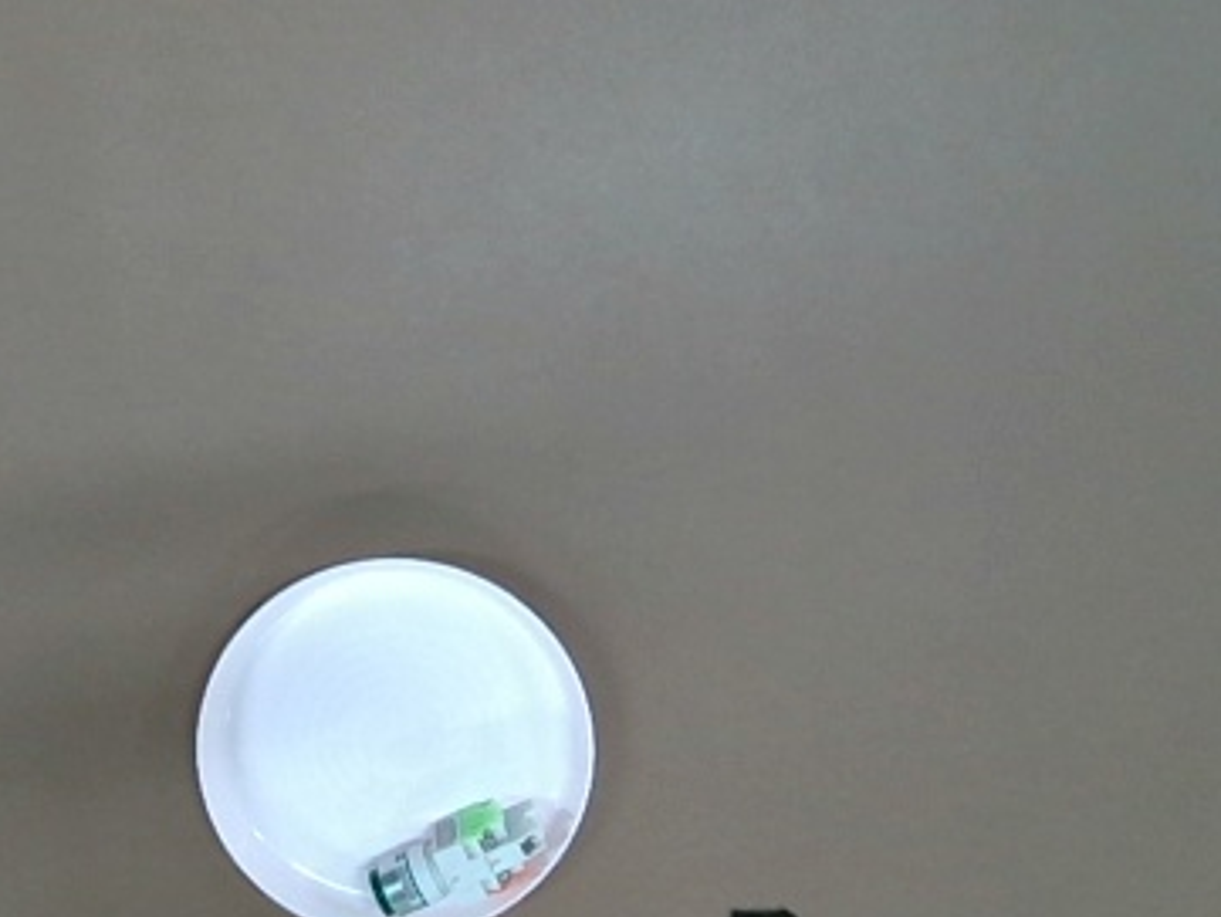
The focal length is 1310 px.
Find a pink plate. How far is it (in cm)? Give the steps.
Location: (356, 729)
Opposite edges: (197, 751), (593, 751)
Size in the image = 593 − 197 = 396 px
Actual size ≈ 18.4 cm
Depth = focal length × actual size / size in the image = 1310 × 18.4 / 396 = 60.9 cm
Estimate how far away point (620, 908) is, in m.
0.631
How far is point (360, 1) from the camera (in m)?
0.580
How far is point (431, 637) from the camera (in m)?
0.611
